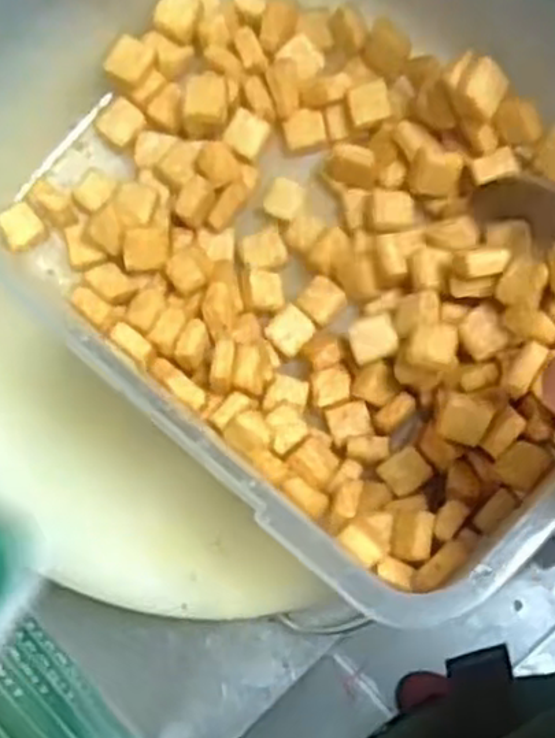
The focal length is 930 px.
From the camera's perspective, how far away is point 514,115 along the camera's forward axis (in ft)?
1.805

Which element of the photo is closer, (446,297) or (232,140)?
(446,297)

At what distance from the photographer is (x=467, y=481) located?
1.647ft

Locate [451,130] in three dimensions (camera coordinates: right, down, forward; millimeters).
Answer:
(103, -136, 575)

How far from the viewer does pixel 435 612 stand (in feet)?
1.313

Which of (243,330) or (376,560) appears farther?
(243,330)

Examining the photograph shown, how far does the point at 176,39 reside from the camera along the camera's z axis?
24.67 inches

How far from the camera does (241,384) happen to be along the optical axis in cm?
53.1

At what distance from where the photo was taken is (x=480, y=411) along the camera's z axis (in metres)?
0.494

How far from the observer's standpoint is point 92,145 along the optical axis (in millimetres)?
636

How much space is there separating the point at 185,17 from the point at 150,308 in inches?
7.36

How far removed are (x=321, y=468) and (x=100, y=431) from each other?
0.159 metres

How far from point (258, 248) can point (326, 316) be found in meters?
0.061

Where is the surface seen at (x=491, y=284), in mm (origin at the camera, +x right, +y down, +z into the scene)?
(115, -44, 512)

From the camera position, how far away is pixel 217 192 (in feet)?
1.938

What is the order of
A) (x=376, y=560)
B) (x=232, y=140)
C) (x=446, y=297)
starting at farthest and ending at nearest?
(x=232, y=140) → (x=446, y=297) → (x=376, y=560)

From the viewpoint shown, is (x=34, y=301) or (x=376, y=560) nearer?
(x=376, y=560)

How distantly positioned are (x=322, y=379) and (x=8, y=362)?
0.662 feet

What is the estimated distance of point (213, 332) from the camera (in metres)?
0.556

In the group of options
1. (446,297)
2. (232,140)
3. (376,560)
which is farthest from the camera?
(232,140)

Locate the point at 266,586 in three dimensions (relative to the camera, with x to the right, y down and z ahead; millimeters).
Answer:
(-7, 129, 539)

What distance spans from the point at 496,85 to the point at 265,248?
0.525 feet

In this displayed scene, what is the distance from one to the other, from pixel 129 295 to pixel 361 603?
9.99 inches
